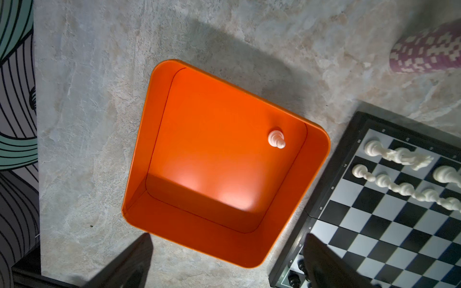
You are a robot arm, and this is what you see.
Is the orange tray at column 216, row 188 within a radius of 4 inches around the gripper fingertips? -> no
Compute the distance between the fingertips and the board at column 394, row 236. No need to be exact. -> 11 inches
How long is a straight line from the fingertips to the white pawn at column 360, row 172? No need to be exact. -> 8 inches
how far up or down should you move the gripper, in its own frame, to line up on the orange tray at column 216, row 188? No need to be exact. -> 3 inches down
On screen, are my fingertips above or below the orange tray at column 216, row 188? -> below
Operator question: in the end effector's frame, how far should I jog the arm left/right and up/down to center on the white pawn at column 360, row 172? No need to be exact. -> 6 inches right, 1 inch down
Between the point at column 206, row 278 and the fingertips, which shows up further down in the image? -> the point at column 206, row 278
